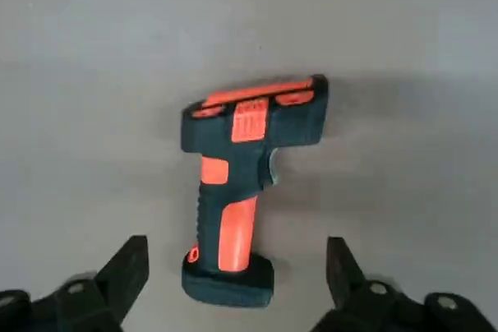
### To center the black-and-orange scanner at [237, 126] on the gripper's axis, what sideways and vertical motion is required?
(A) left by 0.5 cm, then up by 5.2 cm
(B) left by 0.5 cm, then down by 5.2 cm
A

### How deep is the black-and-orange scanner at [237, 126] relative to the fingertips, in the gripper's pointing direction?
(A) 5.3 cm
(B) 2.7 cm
A

